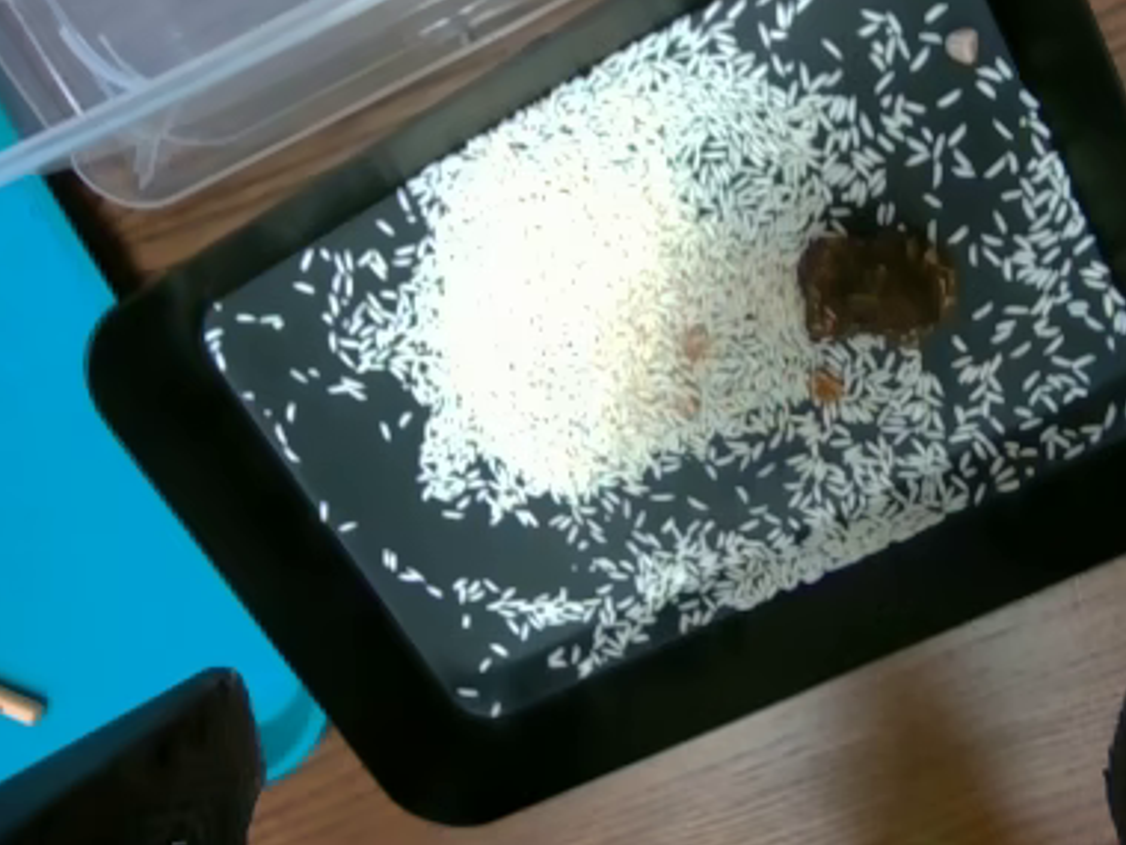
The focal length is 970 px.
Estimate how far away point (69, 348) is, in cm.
29.8
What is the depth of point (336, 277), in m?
0.285
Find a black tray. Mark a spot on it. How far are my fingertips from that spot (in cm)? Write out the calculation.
Where the fingertips would meet: pixel (677, 726), depth ≈ 9.5 cm
Black tray: pixel (466, 763), depth ≈ 31.8 cm
Ahead = object depth − fingertip depth = 31.8 − 9.5 = 22.3 cm
Right of the fingertips ≈ -7.0 cm
Down from the fingertips ≈ 9.5 cm
Total distance = √(ahead² + right² + down²) = √(22.3² + (-7.0)² + 9.5²) = 25.2 cm
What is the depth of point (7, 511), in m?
0.318
